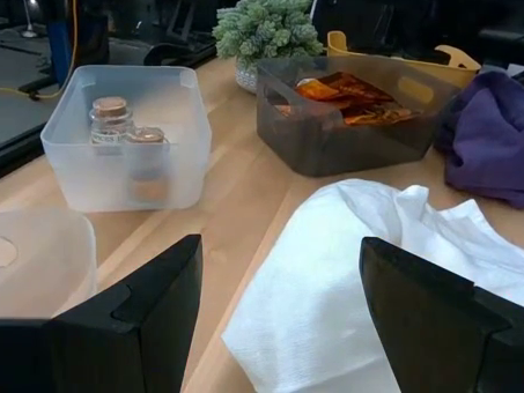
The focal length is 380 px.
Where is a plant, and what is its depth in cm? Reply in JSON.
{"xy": [264, 29], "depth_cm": 47.6}
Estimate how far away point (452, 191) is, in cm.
39.0
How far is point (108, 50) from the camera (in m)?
3.089
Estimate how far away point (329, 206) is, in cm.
21.6
